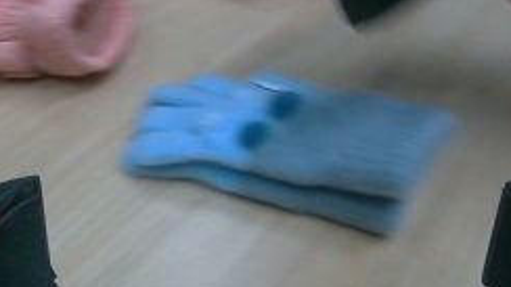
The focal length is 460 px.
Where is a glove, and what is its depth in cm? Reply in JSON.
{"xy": [294, 149], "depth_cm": 18.4}
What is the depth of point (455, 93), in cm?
25.3
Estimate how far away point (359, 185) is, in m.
0.171
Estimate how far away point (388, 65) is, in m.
0.274
